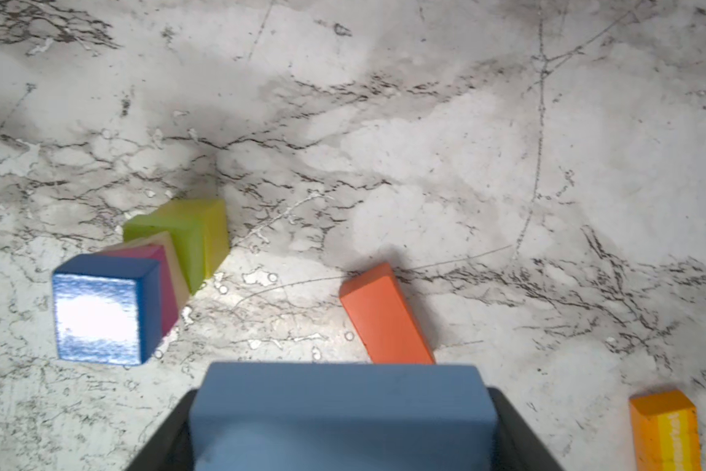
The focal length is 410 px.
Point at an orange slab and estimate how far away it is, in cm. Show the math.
Location: (385, 316)
Opposite edges: (359, 336), (411, 311)
Size in pixels = sqrt((411 - 359)**2 + (336 - 311)**2) = 58 px
Real size ~ 3.0 cm
Depth = focal length * real size / size in pixels = 410 * 3.0 / 58 = 21.2 cm
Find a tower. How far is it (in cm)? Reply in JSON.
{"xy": [144, 284], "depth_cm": 13.5}
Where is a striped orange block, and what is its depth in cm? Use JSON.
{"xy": [666, 447], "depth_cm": 22.6}
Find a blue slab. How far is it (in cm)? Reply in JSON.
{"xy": [339, 438], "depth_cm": 8.0}
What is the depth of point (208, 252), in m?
0.195
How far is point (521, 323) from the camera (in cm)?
22.9
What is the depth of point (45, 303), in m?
0.235
